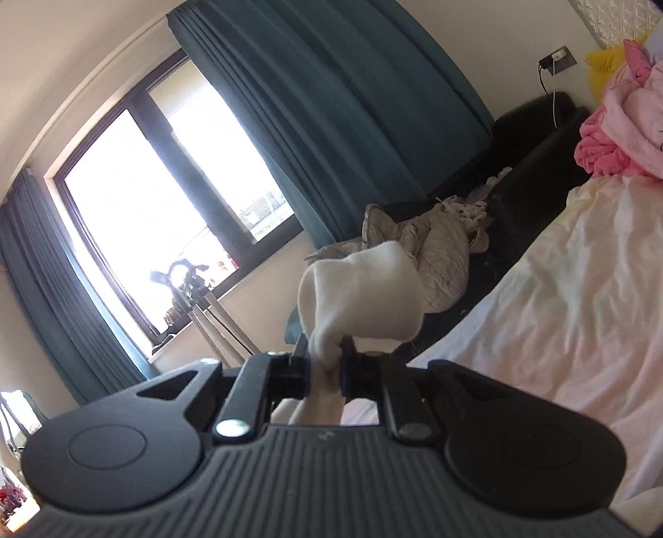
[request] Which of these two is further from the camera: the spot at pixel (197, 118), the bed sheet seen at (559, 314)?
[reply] the spot at pixel (197, 118)
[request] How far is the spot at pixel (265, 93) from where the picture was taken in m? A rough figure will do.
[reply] ~1.3 m
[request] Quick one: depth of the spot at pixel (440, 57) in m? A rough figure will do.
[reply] ~1.3 m
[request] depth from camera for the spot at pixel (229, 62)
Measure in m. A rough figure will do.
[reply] ~1.2 m
